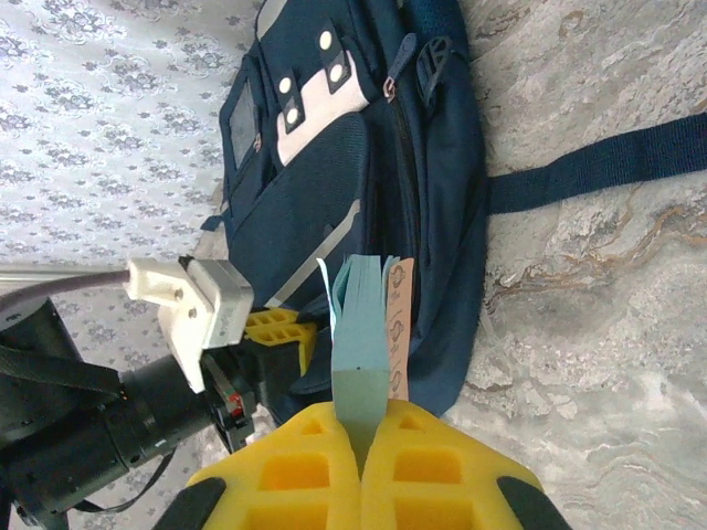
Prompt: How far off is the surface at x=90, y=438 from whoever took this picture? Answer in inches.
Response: 8.7 inches

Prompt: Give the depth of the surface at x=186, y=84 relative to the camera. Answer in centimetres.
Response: 53.8 centimetres

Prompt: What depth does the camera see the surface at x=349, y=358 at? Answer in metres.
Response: 0.084 metres

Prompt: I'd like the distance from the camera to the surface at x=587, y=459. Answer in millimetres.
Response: 220 millimetres

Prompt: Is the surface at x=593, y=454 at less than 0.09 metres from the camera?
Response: nope

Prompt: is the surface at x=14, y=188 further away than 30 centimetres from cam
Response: yep

